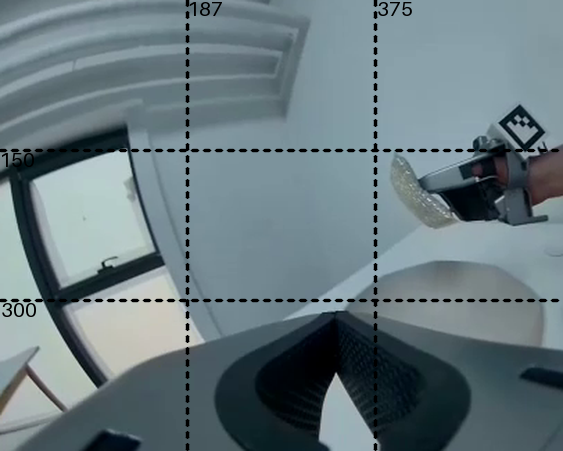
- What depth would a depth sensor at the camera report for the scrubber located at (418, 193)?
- Approx. 0.23 metres
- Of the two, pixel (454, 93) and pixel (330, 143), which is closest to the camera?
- Pixel (454, 93)
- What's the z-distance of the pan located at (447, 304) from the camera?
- Approx. 0.32 metres
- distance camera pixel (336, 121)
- Approx. 1.09 metres
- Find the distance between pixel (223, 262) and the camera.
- Approx. 1.35 metres
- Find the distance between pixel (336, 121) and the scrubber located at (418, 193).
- Approx. 1.04 metres
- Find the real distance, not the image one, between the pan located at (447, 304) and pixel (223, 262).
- Approx. 1.24 metres
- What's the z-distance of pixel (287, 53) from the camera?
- Approx. 1.23 metres
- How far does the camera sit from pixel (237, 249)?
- Approx. 1.38 metres
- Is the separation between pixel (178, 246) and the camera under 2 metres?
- Yes
